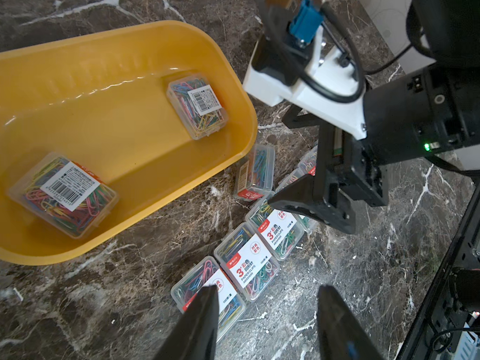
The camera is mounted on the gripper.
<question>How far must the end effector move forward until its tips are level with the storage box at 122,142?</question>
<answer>7.2 in.</answer>
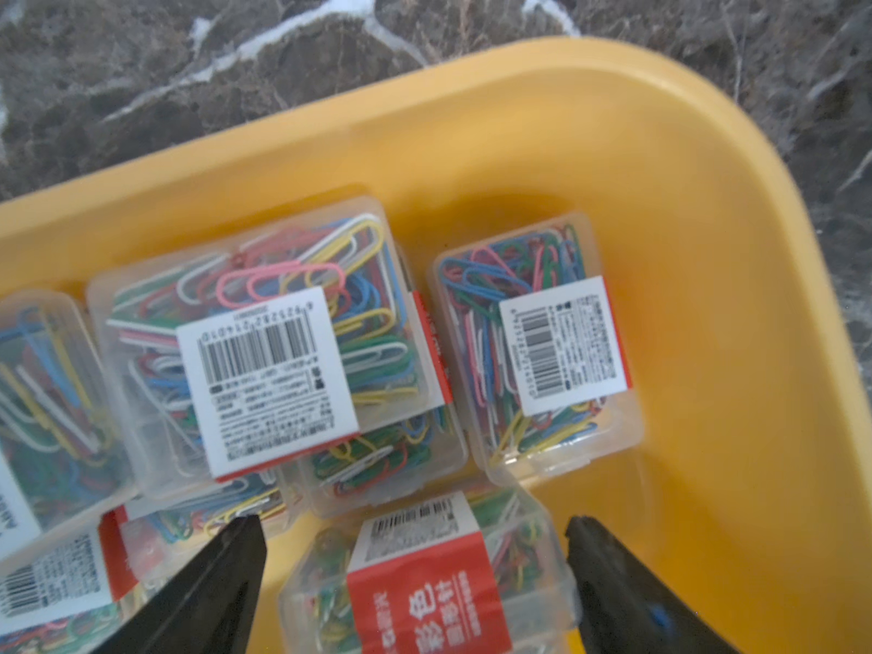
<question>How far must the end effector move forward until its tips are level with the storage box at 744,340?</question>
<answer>0.5 in.</answer>
